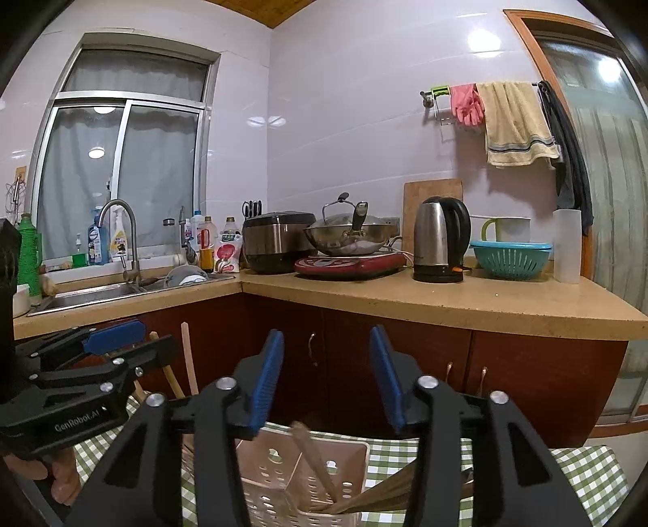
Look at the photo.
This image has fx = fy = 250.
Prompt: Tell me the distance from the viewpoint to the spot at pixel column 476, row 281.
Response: 0.607 metres.

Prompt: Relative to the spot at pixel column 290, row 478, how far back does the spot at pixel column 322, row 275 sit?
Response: 0.557 metres.

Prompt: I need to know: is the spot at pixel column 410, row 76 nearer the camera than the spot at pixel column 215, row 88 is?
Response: Yes.

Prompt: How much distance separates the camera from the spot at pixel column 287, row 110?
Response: 1.390 metres.

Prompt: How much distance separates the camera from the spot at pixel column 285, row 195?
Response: 1.478 metres.

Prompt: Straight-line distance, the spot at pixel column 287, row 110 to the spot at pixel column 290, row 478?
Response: 1.783 metres.

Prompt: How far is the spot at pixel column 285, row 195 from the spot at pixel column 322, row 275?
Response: 0.902 metres.

